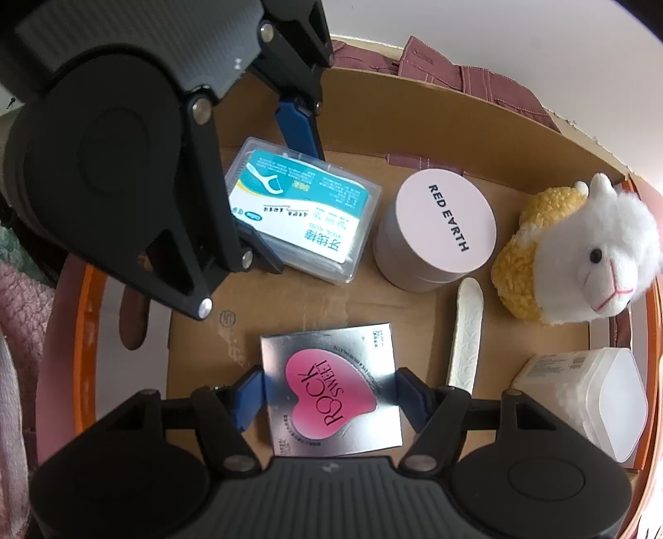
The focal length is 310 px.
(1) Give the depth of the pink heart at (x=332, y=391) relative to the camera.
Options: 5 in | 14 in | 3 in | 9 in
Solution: 5 in
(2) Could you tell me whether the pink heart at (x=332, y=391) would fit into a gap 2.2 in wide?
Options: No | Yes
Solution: Yes
